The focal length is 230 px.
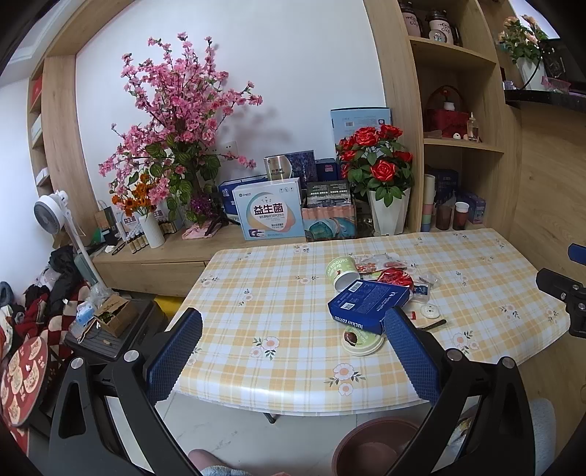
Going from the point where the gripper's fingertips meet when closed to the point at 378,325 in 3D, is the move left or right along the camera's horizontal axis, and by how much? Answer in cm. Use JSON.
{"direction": "right", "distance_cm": 16.1}

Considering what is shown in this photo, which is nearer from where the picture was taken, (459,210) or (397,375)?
(397,375)

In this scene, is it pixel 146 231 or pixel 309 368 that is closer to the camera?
pixel 309 368

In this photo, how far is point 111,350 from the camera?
0.673 meters

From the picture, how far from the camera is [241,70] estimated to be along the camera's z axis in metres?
0.862

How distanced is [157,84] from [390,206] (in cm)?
107.3

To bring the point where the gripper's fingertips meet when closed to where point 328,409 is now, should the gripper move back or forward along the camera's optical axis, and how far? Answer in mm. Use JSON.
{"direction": "forward", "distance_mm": 192}

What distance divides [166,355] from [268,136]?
1120 mm

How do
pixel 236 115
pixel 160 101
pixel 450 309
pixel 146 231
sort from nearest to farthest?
pixel 450 309 < pixel 160 101 < pixel 236 115 < pixel 146 231

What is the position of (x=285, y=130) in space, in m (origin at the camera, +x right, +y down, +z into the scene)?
(-0.028, -0.552, 1.002)

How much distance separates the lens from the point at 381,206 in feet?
2.527

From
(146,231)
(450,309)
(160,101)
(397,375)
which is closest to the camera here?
(397,375)

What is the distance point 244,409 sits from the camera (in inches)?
14.07

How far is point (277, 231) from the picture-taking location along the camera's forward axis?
0.951 meters

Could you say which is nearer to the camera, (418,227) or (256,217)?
(418,227)

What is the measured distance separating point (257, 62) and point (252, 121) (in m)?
0.322

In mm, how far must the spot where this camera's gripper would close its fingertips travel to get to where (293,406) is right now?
337

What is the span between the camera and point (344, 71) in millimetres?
812

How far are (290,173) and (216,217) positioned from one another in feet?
1.562

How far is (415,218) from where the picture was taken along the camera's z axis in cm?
75.8

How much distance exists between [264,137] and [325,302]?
863 millimetres

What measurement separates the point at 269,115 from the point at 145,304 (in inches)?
44.91

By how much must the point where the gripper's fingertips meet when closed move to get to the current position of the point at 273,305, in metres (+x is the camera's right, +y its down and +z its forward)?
(-0.047, 0.127, 0.443)

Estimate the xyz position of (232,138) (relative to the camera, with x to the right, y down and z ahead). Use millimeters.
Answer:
(-307, -546, 1054)

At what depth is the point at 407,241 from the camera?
28.76 inches

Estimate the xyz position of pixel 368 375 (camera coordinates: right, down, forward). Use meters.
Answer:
(0.147, 0.250, 0.356)

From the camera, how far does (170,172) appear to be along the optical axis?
799 millimetres
